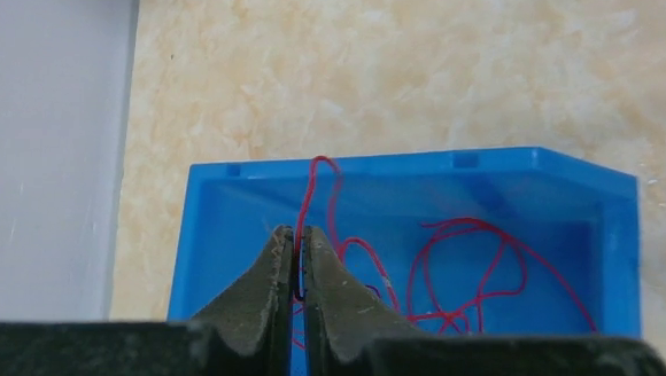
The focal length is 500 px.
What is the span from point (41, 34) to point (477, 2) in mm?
432

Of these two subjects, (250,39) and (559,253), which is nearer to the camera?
(559,253)

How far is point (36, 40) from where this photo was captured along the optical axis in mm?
487

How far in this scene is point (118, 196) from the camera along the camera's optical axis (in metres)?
0.52

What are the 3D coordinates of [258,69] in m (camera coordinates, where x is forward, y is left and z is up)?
(0.456, 0.069, 0.111)

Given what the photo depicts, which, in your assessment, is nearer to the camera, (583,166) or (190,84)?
(583,166)

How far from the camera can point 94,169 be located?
528mm

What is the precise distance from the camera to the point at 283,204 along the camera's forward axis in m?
0.35

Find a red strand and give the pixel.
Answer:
(306, 195)

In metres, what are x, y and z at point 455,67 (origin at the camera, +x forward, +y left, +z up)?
(0.363, -0.088, 0.088)

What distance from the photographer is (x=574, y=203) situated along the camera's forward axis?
25.8cm

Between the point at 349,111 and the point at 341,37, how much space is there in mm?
70

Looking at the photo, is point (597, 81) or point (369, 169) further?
point (597, 81)

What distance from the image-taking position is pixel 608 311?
240 mm

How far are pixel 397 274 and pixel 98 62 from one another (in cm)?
42.9

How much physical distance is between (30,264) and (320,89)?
32.1 cm

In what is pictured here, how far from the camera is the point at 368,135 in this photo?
385mm

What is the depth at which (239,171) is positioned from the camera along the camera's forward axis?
294 millimetres
